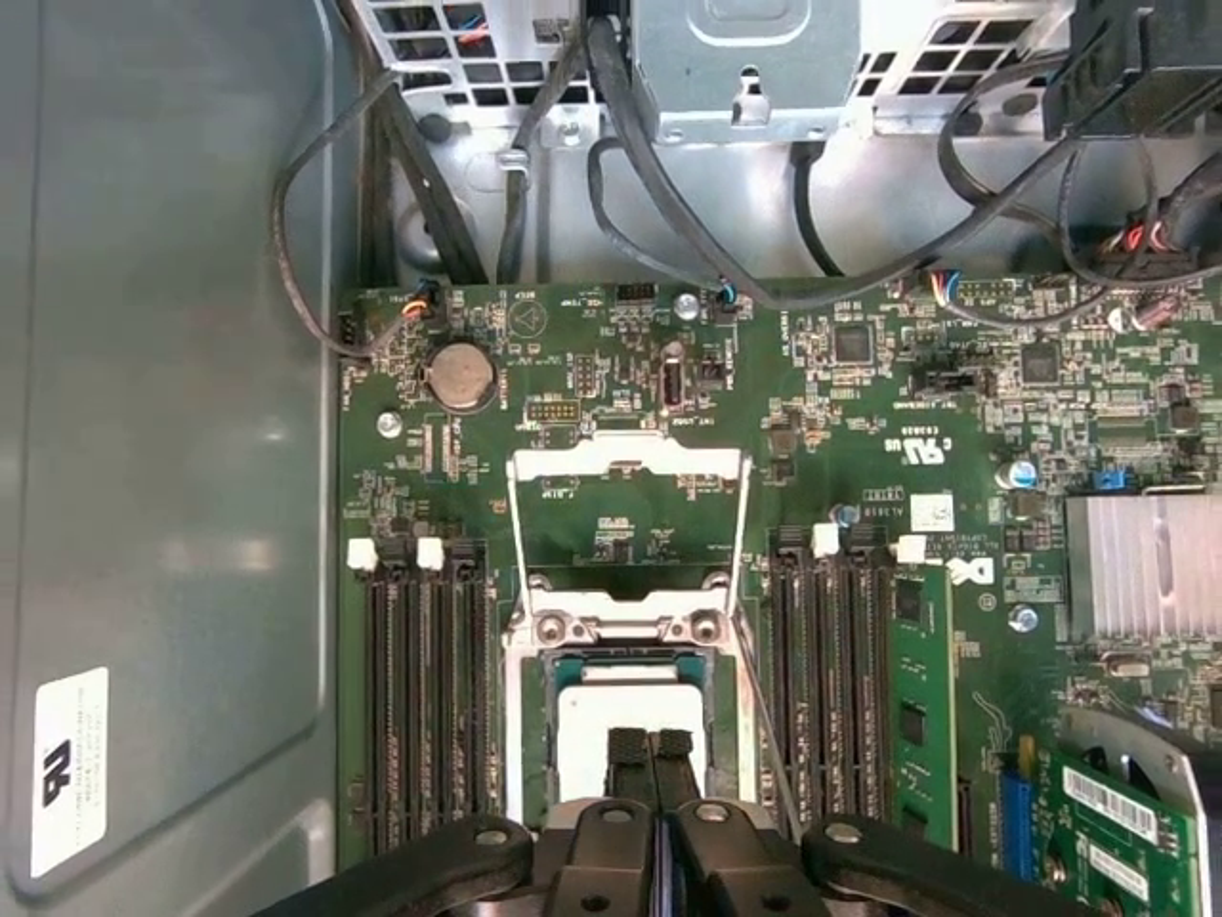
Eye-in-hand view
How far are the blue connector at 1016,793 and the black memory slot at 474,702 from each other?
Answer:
approx. 0.162 m
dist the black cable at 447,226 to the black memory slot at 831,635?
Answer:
approx. 0.180 m
